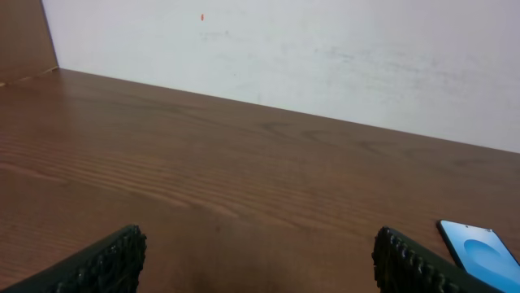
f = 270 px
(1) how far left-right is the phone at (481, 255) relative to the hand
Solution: Approximately 0.264 m right.
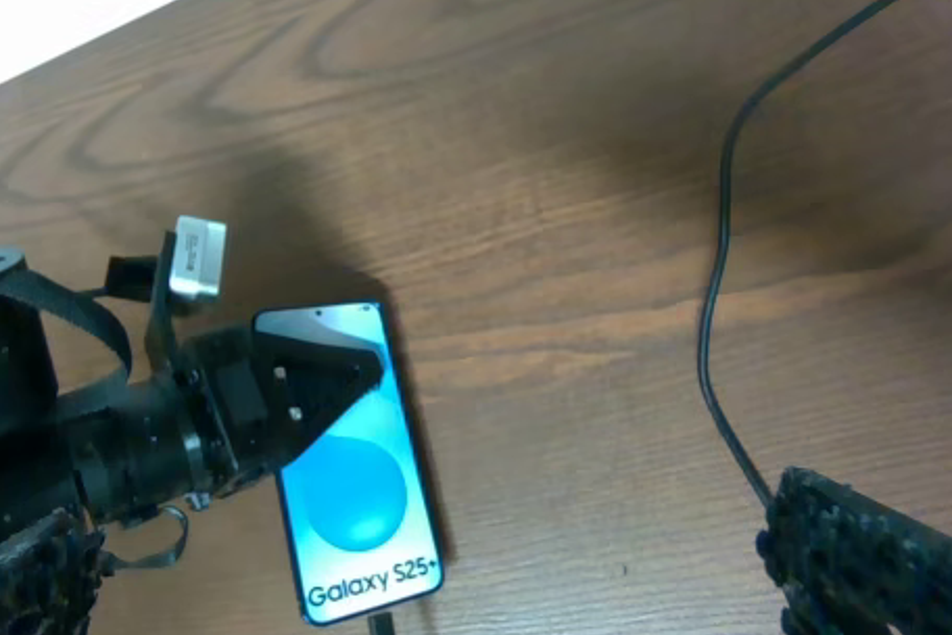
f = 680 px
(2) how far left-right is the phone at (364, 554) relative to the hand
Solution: Approximately 0.021 m left.
